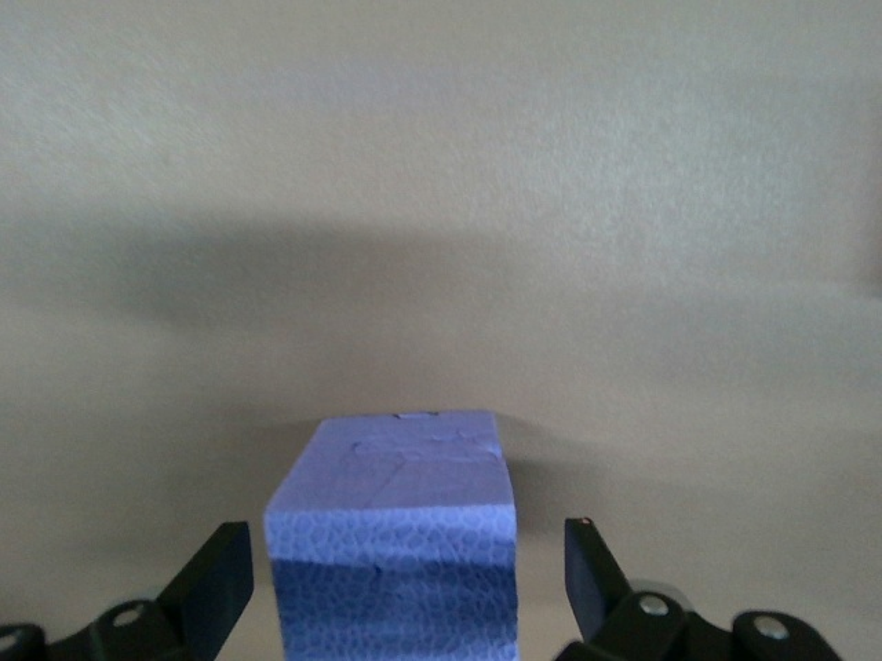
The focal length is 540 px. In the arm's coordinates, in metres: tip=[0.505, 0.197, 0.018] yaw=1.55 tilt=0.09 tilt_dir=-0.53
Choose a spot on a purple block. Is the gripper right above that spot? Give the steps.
Purple block: at (390, 522)
Spot straight below the gripper: (409, 526)
Gap right in the image ~ 0.000 m
Gap up in the image ~ 0.022 m
Image right, in the arm's axes = (cos(yaw), sin(yaw)) = (cos(1.55), sin(1.55)) = (0.021, 1.000)
Image up, in the arm's axes = (-sin(yaw), cos(yaw)) = (-1.000, 0.021)
Move = gap right * image right + gap up * image up = 0.000 * (0.021, 1.000) + 0.022 * (-1.000, 0.021) = (-0.022, 0.000) m
Target = tip + move = (0.505, 0.197) + (-0.022, 0.000) = (0.483, 0.197) m
Length of the move = sqrt((-0.022)**2 + 0.000**2) = 0.022 m
Lined up (within 0.02 m)? 0.022 >= 0.02, so no
